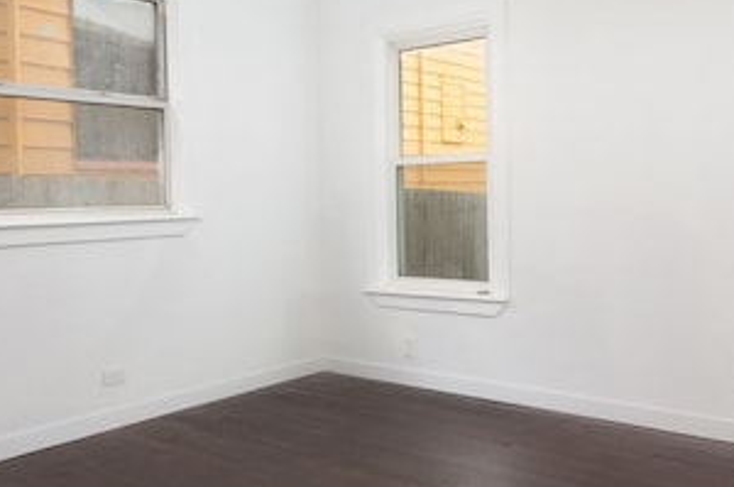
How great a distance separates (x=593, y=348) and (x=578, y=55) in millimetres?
1505

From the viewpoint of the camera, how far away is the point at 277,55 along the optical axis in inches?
180

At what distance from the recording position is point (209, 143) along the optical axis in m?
4.20

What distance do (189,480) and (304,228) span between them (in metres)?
2.02

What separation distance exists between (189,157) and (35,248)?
965 millimetres

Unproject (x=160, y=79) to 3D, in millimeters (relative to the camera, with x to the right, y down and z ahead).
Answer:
(-1120, -908, 4032)

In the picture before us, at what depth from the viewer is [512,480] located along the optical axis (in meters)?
2.93

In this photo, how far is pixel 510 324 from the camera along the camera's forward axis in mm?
3961

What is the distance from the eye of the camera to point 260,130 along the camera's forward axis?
4478 mm

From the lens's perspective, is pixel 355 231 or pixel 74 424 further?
pixel 355 231

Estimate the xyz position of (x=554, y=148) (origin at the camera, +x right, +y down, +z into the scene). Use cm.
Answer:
(99, -51, 373)

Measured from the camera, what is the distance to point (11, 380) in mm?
3424

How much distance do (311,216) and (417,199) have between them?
2.46 feet

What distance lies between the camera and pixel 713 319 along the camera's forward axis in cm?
325

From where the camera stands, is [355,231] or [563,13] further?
[355,231]

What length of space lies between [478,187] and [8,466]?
2.69 metres

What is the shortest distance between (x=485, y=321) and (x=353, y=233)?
3.60 ft

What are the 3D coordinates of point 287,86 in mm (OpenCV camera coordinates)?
(-493, -1008, 4634)

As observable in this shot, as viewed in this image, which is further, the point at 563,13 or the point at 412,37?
the point at 412,37

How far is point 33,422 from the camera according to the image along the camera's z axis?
351 cm

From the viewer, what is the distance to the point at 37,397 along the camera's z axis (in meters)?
3.52
